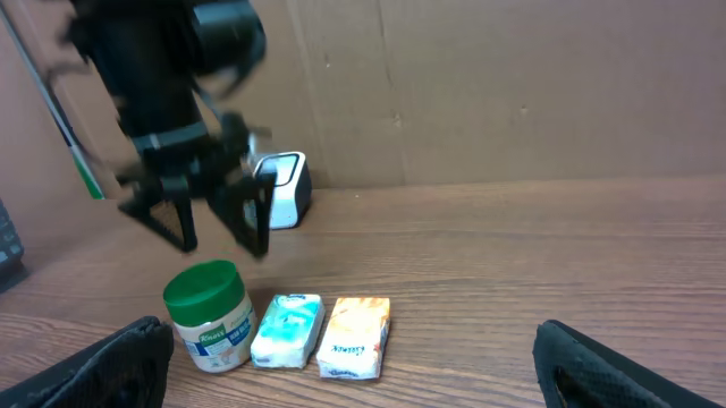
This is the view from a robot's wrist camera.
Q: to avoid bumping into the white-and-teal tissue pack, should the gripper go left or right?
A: Right
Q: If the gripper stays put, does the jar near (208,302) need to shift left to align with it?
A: No
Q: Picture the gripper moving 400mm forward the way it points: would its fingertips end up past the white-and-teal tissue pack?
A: Yes
